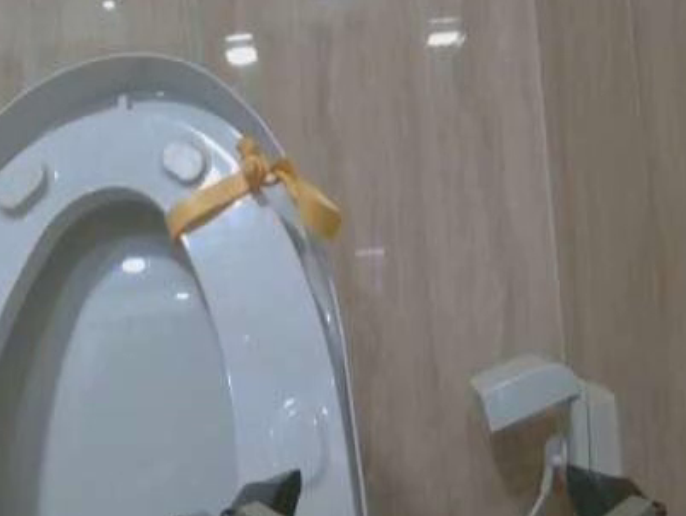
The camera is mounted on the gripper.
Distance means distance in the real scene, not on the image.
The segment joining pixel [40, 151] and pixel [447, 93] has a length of 45.0 cm.
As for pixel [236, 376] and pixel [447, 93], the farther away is pixel [447, 93].
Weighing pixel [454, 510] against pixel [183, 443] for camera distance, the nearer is pixel [183, 443].
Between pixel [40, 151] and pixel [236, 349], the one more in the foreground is pixel [236, 349].
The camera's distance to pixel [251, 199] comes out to 45.3 cm.
